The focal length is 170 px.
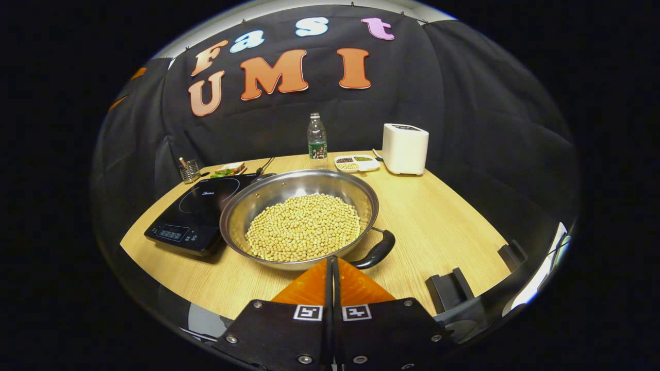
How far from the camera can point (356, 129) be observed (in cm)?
75.9

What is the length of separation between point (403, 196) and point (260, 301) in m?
0.375

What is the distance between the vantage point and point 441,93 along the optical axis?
0.600 meters

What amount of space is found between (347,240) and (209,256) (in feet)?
0.772

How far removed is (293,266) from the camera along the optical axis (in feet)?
0.503

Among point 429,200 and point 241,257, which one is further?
point 429,200

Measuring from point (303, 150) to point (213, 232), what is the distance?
0.665 meters

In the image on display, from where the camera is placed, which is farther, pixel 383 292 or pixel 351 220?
pixel 351 220

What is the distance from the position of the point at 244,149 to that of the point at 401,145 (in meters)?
0.745

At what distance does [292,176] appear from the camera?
0.329 m

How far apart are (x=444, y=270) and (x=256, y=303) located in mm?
242

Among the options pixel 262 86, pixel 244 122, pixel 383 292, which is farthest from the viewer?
pixel 244 122

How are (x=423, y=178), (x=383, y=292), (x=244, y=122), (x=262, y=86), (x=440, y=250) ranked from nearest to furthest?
(x=383, y=292) → (x=440, y=250) → (x=423, y=178) → (x=262, y=86) → (x=244, y=122)

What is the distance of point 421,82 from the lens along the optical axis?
593 millimetres

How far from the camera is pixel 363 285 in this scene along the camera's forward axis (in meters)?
0.093

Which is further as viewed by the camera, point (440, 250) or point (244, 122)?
point (244, 122)

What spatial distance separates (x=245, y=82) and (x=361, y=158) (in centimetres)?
71.3

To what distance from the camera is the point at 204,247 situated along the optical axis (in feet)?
0.572

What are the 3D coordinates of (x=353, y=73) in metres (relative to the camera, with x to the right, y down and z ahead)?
(0.113, -0.640, 0.601)

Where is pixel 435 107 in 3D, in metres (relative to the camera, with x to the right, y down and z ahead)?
(0.572, -0.504, 0.649)

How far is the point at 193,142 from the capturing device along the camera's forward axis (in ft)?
2.156

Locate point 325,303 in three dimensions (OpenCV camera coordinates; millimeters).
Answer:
(-3, 75, 75)

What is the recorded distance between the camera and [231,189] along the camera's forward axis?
1.129ft
